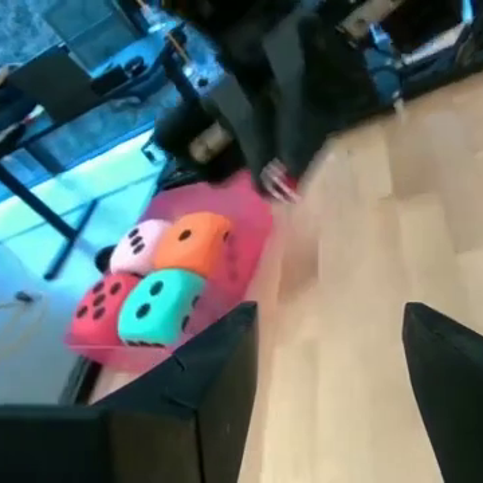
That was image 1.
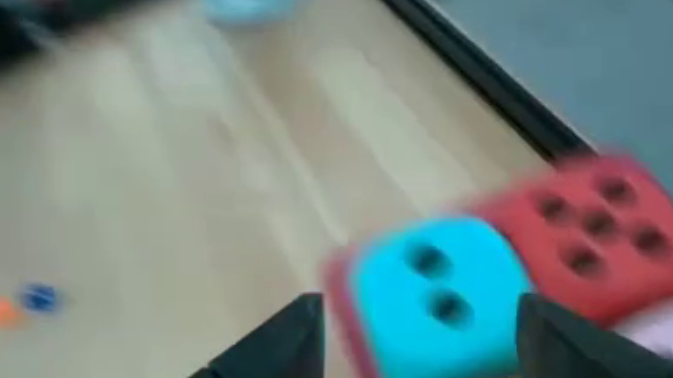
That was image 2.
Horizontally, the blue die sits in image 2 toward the right.
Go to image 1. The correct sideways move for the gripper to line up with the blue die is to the left.
